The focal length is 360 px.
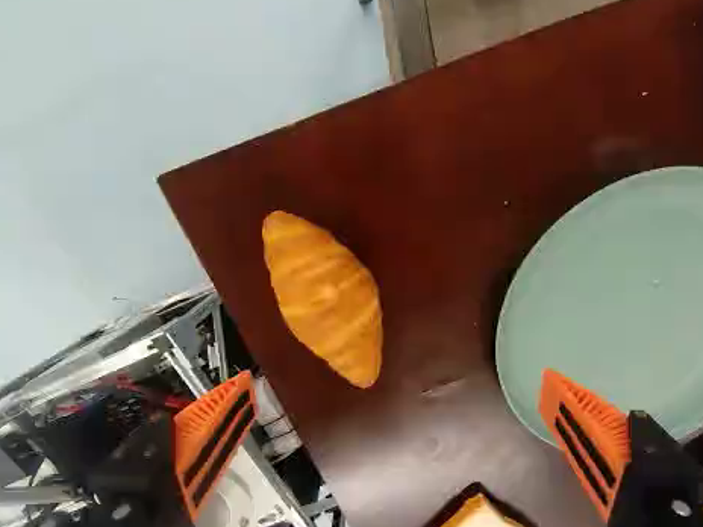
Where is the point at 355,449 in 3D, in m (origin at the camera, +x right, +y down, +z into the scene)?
(0.003, 0.174, 0.323)

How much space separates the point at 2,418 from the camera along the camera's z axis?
0.537m

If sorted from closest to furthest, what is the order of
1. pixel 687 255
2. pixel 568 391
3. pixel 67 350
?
pixel 568 391 → pixel 687 255 → pixel 67 350

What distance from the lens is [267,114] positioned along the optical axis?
1001mm

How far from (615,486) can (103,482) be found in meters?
0.157

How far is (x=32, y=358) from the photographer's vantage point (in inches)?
46.58

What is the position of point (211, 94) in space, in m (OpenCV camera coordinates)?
(-0.340, -0.413, 1.002)

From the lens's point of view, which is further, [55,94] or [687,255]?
[55,94]

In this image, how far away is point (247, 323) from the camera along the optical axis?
0.299 metres

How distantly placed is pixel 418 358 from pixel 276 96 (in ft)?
2.892

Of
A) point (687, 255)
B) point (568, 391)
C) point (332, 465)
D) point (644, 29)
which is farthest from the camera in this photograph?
point (332, 465)

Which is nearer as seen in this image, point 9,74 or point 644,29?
point 644,29

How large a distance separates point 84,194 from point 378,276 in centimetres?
108.7

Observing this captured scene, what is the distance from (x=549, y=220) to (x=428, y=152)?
10.9 centimetres

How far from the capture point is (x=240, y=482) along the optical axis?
0.566 metres

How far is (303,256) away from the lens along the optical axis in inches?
9.81

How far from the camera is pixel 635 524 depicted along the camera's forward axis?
9.0cm

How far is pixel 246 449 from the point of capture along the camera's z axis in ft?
1.797

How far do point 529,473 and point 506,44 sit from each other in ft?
1.225

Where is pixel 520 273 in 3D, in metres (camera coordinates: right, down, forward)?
(0.129, 0.007, 0.264)

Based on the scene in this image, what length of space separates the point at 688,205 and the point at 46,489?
0.844 m

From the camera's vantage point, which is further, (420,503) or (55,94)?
(55,94)

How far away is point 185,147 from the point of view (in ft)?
3.398
